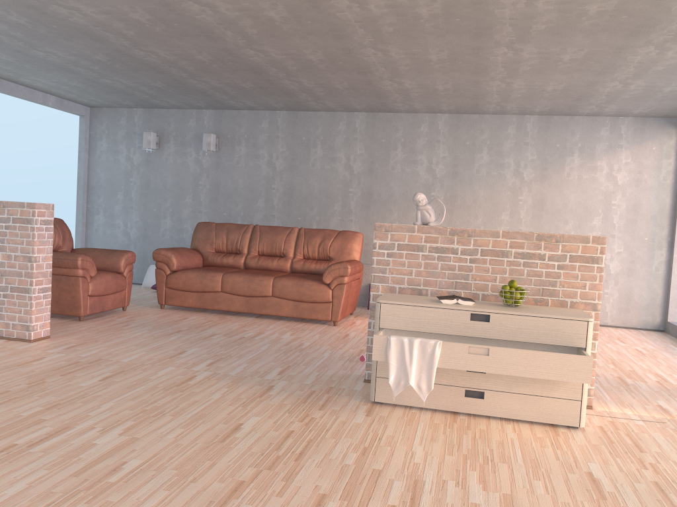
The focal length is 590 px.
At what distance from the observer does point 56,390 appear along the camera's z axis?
3319mm

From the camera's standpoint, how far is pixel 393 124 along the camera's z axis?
7411mm

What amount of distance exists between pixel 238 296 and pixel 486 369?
356 centimetres

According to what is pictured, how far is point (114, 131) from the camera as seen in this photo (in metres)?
8.27

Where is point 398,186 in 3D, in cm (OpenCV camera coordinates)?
(76, -85, 743)

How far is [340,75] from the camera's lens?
5.69 m

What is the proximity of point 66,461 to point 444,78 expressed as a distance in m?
4.58

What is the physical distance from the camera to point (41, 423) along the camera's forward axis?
2804mm

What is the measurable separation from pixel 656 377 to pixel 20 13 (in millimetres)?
5577

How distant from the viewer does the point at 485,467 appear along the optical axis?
102 inches

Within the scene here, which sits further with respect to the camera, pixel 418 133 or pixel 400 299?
pixel 418 133

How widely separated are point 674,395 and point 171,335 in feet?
12.7

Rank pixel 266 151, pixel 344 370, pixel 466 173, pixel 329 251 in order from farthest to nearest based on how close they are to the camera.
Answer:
pixel 266 151
pixel 466 173
pixel 329 251
pixel 344 370

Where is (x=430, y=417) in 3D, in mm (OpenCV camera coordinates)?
(509, 907, 3235)

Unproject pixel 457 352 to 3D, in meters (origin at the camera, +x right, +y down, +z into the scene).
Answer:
(0.62, 0.52, 3.08)

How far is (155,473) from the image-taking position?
2.34 metres

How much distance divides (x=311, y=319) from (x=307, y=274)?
24.1 inches

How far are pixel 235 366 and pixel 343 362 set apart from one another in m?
0.81

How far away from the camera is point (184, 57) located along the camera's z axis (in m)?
5.38

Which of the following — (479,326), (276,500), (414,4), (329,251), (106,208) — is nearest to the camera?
(276,500)

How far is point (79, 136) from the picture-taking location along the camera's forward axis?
8305 millimetres

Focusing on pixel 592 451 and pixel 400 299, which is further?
pixel 400 299

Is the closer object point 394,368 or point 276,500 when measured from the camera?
point 276,500
